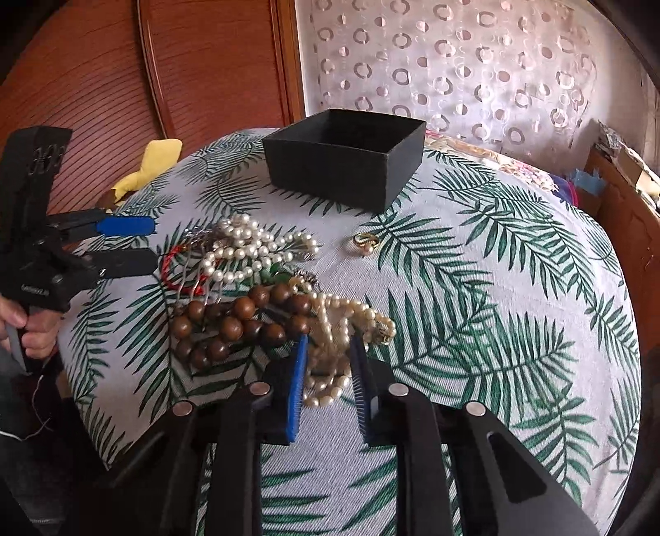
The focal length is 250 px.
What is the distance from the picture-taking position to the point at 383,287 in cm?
16.2

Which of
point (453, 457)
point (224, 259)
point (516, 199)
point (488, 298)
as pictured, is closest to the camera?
point (453, 457)

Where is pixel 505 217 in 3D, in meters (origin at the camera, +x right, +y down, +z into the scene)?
(0.176, -0.060, 0.202)

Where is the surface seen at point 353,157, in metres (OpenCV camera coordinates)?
(0.020, -0.094, 0.182)

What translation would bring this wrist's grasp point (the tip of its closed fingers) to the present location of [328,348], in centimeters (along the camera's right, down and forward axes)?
(-0.1, 0.1, 0.3)

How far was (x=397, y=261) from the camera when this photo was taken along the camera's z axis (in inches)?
6.91

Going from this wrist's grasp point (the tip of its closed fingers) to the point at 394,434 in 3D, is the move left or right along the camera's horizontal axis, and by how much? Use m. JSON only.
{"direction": "right", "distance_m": 0.020}

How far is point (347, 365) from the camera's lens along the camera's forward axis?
127mm

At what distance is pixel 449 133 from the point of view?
1615 mm

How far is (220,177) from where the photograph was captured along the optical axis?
0.975 ft

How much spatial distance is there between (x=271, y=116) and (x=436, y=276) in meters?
1.327

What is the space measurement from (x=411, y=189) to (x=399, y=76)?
1968 mm

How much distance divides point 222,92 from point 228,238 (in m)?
1.052

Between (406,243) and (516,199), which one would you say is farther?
(516,199)

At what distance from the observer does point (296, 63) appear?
1.599m

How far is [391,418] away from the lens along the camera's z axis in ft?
0.234

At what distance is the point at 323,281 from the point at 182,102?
997 mm

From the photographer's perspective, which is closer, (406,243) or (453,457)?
(453,457)

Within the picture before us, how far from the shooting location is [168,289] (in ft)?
0.579

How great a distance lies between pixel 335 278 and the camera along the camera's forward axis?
17.0 centimetres

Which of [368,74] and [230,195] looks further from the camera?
[368,74]

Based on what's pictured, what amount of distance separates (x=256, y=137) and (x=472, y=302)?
0.428 meters

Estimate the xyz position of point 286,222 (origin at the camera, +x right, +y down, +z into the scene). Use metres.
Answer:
(-0.036, -0.048, 0.214)

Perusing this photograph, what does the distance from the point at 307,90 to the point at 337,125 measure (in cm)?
222.5

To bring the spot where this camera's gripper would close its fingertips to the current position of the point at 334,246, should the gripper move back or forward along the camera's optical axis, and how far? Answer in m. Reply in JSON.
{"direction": "forward", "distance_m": 0.061}

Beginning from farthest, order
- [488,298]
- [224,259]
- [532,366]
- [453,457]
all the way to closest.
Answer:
[224,259]
[488,298]
[532,366]
[453,457]

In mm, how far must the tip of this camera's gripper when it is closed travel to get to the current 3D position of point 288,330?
25
